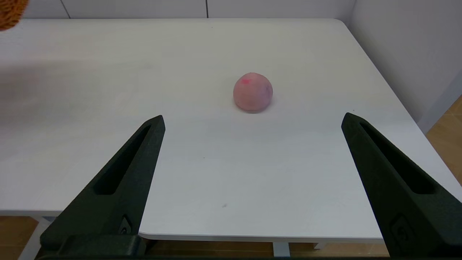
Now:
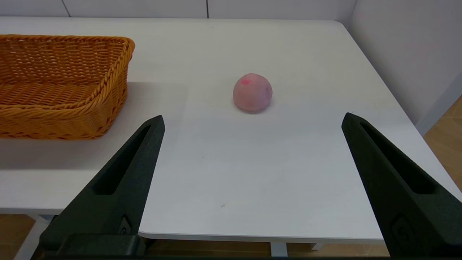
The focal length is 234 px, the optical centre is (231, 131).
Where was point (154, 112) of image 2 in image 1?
[152, 112]
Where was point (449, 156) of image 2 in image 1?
[451, 154]
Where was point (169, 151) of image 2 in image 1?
[169, 152]
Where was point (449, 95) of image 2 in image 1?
[451, 93]
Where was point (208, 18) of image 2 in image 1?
[207, 17]
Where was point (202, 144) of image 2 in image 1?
[202, 144]
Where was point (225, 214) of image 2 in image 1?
[225, 214]
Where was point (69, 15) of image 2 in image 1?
[69, 16]
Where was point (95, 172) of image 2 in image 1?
[95, 172]
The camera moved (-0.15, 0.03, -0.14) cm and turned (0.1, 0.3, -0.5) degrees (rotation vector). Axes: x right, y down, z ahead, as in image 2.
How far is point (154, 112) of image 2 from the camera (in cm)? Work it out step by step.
In image 1: (152, 112)
Lens distortion: small
Without the rotation = (152, 112) rotated by (-0.1, -0.3, 0.5) degrees = (151, 112)
Disparity in x = 151 - 154 = -3 px, too small to triangulate
Depth ≈ 36.5 cm
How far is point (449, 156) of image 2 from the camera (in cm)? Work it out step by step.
In image 1: (451, 154)
Lens distortion: small
Without the rotation = (451, 154) rotated by (-0.1, -0.3, 0.5) degrees = (449, 156)
Disparity in x = 449 - 449 = 0 px, too small to triangulate
Depth ≈ 119.7 cm
